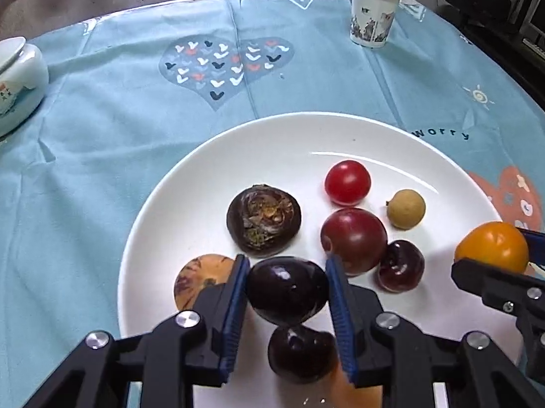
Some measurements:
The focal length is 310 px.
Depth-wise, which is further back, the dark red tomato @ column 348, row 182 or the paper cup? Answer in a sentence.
Of the dark red tomato @ column 348, row 182 and the paper cup, the camera is farther from the paper cup.
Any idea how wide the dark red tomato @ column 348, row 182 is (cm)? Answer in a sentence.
The dark red tomato @ column 348, row 182 is approximately 3.1cm in width.
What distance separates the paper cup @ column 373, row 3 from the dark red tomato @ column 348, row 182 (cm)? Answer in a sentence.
The estimated distance from the dark red tomato @ column 348, row 182 to the paper cup @ column 373, row 3 is 28.2cm.
